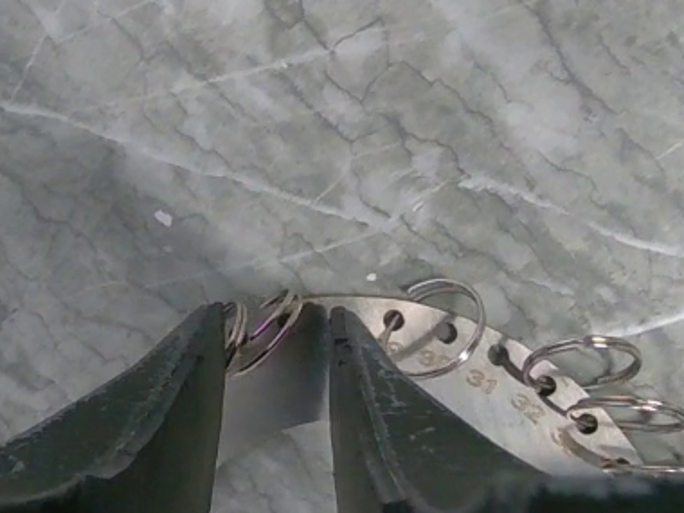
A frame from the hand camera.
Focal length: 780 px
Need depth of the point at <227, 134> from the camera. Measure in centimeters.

17.0cm

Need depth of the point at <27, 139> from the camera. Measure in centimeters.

17.6cm

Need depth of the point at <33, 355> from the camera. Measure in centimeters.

18.1cm

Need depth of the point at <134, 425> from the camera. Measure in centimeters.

8.7cm

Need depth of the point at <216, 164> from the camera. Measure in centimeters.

17.1cm

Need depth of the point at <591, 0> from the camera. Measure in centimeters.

15.8cm

